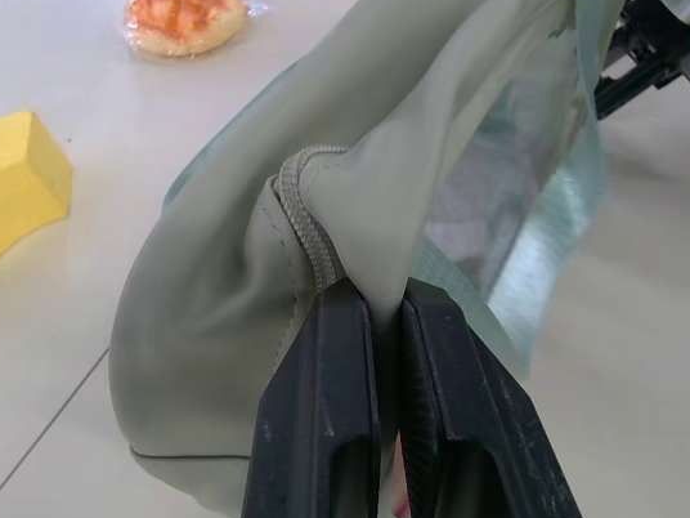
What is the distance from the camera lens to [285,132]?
0.106 metres

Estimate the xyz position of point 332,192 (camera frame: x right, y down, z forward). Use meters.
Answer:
(-0.002, -0.011, 0.088)

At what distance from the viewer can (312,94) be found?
0.364ft

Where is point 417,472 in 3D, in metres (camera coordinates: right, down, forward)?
(0.010, 0.029, 0.069)

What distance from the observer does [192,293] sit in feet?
0.319

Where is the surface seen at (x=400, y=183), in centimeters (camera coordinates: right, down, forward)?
(0.9, -1.3, 8.6)

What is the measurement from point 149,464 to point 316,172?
82mm

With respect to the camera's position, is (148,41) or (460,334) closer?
(460,334)

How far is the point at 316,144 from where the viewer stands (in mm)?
109

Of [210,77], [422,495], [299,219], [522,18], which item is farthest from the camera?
[210,77]

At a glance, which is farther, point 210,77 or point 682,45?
point 210,77

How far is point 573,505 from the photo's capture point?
56 millimetres

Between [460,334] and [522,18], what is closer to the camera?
[460,334]

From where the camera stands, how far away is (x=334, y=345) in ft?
0.220

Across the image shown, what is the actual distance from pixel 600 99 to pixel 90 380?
289 millimetres

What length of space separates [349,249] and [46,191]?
0.275 metres

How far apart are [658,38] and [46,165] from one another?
0.333 metres

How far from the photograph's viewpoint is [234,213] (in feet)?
0.328

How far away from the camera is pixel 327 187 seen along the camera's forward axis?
0.089 meters

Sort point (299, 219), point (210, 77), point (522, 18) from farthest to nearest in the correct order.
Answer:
point (210, 77) > point (522, 18) > point (299, 219)

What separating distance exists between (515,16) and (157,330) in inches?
4.04

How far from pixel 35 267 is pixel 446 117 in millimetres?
278

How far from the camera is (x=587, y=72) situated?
20.7 centimetres
